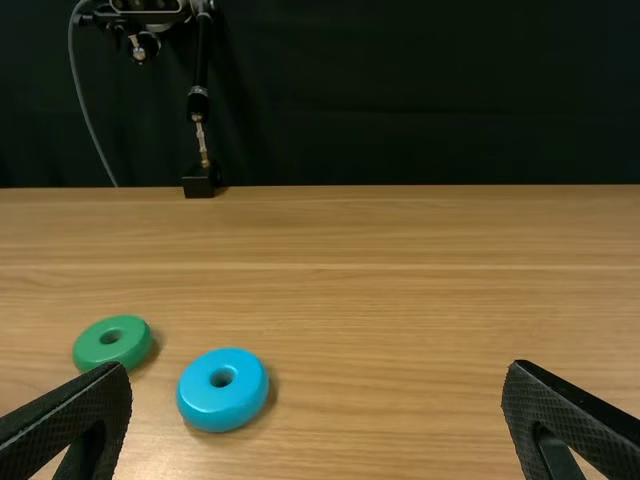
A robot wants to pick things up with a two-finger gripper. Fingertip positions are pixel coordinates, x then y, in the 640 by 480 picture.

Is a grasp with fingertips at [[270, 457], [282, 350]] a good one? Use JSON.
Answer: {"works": false, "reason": "slips"}

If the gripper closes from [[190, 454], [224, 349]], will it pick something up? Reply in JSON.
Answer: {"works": true}

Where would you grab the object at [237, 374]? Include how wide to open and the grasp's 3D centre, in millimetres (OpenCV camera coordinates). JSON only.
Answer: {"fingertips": [[164, 415], [282, 377]], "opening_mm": 84, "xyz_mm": [-62, 110, 275]}

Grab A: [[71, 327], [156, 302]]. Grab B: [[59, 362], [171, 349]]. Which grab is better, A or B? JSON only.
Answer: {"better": "B", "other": "misses"}

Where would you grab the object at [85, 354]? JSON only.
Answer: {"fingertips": [[61, 374], [163, 329]]}

